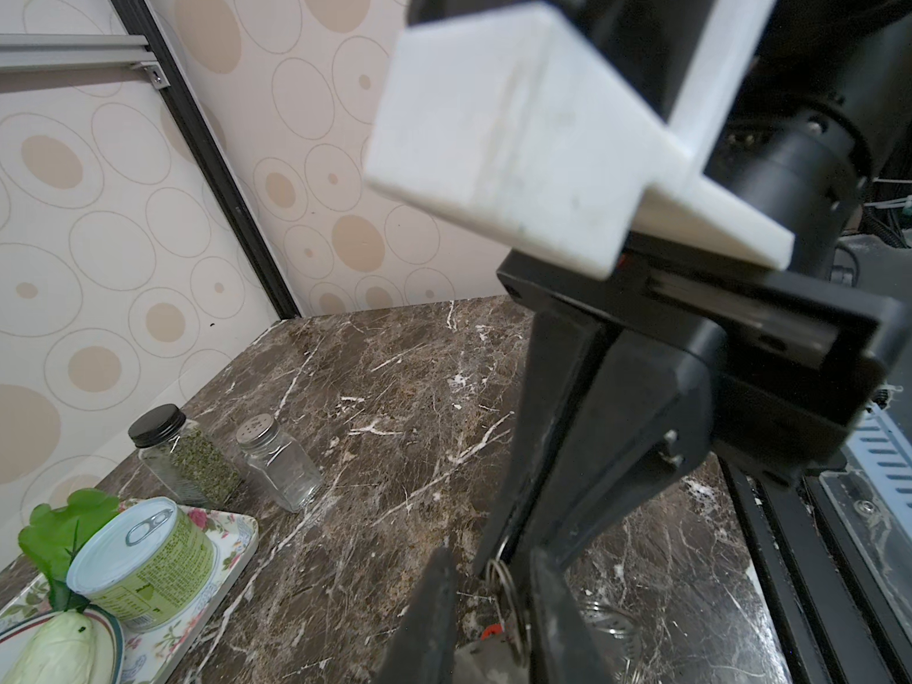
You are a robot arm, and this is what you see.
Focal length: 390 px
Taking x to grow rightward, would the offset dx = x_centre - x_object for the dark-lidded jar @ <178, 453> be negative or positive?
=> positive
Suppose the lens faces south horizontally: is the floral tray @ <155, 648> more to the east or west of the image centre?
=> east
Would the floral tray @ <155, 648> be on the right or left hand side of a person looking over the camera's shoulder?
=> left
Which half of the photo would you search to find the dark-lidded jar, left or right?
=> left
